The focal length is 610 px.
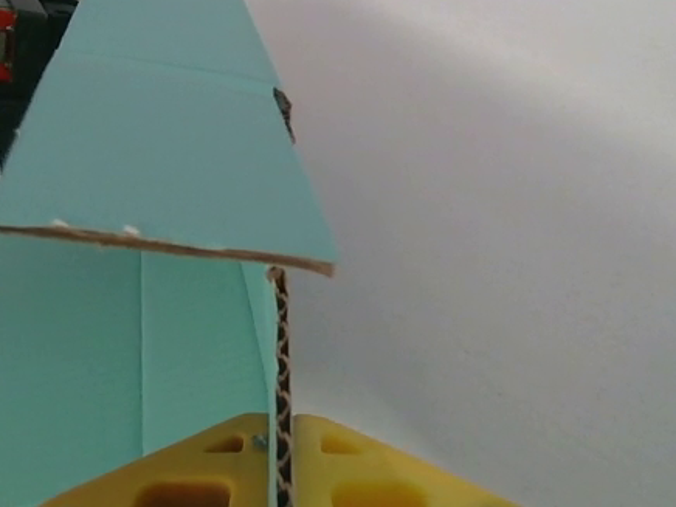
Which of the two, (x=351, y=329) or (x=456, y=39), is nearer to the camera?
(x=351, y=329)

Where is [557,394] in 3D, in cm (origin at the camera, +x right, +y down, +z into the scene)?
(7.1, 4.6, 20.7)

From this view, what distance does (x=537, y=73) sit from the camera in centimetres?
25.8

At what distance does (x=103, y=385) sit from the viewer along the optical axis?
0.23 metres

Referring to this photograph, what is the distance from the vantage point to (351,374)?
226 mm

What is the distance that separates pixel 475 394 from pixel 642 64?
0.15 metres

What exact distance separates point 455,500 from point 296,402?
161 millimetres

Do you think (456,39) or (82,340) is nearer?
(82,340)

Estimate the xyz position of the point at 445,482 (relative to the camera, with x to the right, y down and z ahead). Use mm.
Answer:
(12, 27, 74)

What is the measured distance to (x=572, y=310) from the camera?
8.53 inches

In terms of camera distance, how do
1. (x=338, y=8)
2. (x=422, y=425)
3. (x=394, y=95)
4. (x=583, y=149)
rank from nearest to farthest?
(x=422, y=425) → (x=583, y=149) → (x=394, y=95) → (x=338, y=8)

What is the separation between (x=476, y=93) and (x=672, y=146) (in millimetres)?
76

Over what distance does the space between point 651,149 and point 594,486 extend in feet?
0.40

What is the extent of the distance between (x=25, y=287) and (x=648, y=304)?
9.76 inches

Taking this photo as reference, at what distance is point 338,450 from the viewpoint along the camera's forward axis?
83 millimetres

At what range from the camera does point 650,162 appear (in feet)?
0.76

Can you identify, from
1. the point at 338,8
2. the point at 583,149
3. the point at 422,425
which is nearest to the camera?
the point at 422,425

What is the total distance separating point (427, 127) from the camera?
0.856ft

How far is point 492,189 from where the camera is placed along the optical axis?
0.24 m

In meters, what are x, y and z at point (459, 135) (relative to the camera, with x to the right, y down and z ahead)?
(0.050, -0.049, 0.256)

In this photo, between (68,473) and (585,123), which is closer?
(68,473)

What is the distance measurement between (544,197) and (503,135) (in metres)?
0.03

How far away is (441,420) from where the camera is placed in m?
0.21
